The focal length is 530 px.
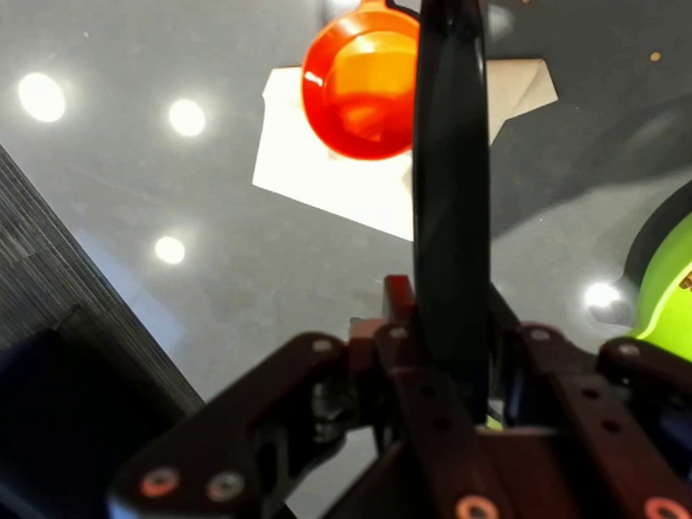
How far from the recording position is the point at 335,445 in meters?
0.123

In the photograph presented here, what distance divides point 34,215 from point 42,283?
0.290 m

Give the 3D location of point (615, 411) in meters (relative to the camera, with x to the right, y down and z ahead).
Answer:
(0.047, 0.027, 0.093)

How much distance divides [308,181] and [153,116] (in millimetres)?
134

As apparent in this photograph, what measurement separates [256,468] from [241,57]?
0.349 metres

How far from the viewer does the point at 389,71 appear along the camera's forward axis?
0.337 metres

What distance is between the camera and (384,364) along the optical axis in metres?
0.114

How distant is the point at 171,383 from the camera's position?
6.652 ft

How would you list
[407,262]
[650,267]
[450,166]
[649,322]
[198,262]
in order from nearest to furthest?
1. [450,166]
2. [649,322]
3. [650,267]
4. [407,262]
5. [198,262]

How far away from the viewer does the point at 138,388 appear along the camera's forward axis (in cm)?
208.7

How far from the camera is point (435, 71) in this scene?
0.131 m

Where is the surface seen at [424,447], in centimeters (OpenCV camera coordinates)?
(1.2, 2.9, 8.2)

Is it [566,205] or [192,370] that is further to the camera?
[192,370]

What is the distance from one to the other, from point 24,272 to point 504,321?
6.957 feet

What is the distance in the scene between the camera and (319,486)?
646 mm

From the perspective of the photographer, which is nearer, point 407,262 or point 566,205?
point 566,205

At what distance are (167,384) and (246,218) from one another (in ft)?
5.790

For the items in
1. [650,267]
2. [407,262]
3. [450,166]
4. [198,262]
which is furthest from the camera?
[198,262]

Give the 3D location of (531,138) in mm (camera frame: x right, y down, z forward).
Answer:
(128, -84, 366)

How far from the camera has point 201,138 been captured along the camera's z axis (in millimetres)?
425

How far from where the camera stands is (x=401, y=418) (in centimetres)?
9.2

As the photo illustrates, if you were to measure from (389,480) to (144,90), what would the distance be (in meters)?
0.403
